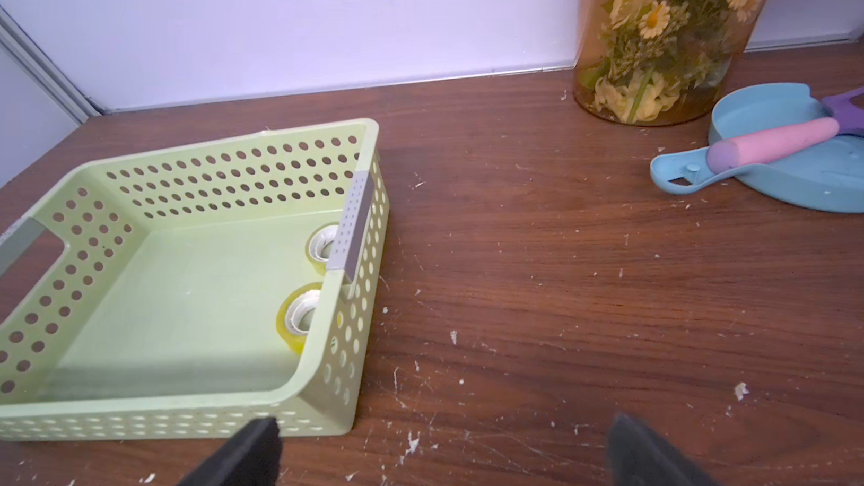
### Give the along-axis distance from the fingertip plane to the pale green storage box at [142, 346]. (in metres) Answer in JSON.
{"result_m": 0.164}

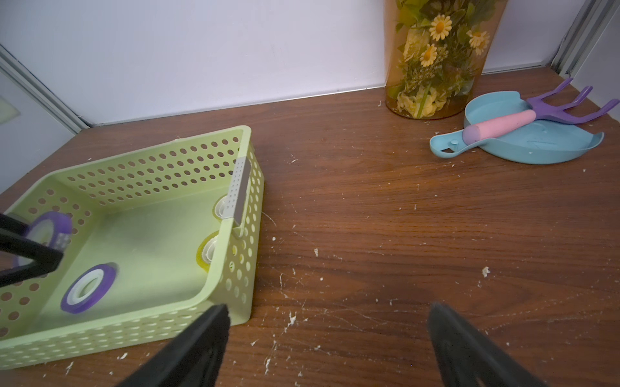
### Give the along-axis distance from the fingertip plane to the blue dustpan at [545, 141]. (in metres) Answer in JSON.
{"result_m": 0.226}

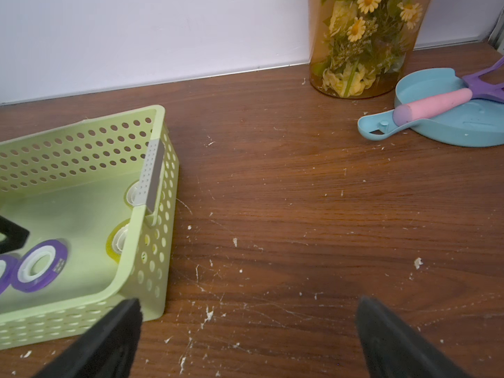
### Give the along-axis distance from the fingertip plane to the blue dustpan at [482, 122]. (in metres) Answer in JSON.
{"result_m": 0.226}

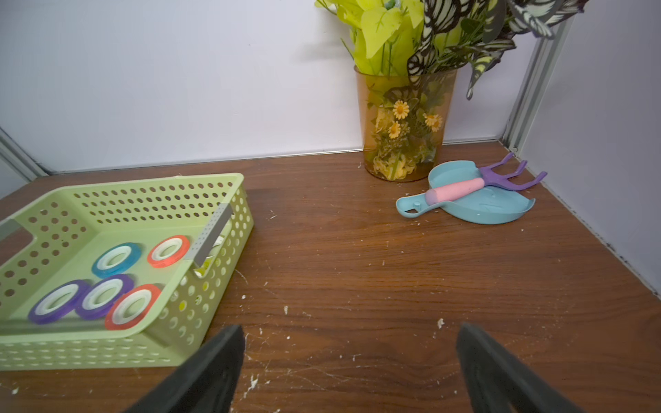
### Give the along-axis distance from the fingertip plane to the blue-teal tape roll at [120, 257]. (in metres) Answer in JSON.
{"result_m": 0.213}

